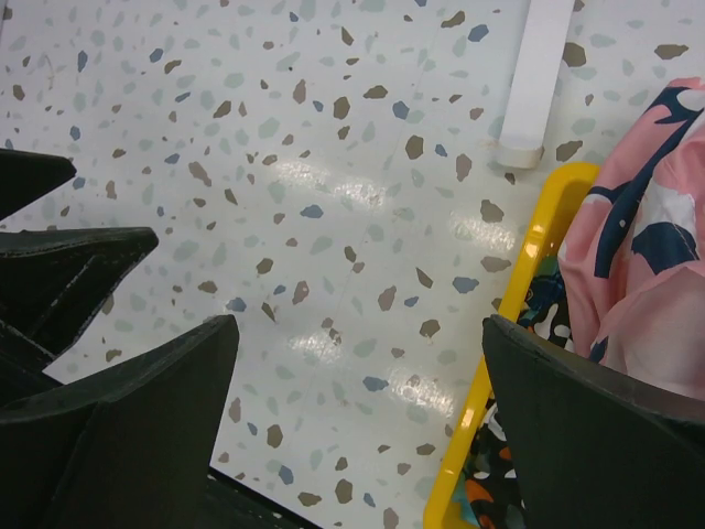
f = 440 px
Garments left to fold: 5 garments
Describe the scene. Dark gripper fingers reach over a white surface with a speckled pattern of brown, blue and grey-green chips. On the right, a yellow-rimmed container holds pink patterned fabric and a darker multicoloured fabric. A white bar lies near the top of the view.
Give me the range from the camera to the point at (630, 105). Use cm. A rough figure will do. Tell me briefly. Depth: 30 centimetres.
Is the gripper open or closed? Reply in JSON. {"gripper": "open"}
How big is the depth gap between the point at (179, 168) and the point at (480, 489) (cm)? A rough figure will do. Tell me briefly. About 13 centimetres further away.
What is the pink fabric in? The pink fabric is in the yellow-rimmed container.
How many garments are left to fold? There are 5 garments left to fold.
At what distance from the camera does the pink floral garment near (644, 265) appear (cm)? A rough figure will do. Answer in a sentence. It's roughly 17 centimetres from the lens.
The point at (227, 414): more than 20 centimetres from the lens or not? Yes.
